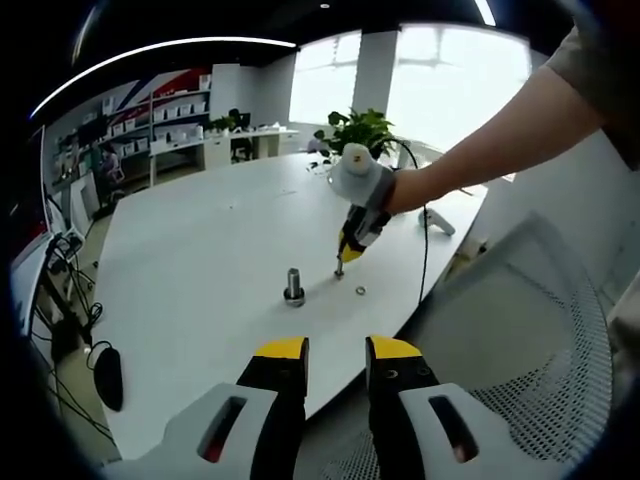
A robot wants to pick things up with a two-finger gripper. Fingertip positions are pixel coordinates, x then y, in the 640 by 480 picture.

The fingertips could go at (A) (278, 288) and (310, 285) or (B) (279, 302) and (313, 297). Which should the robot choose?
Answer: A

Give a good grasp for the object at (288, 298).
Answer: [[278, 291], [310, 281]]

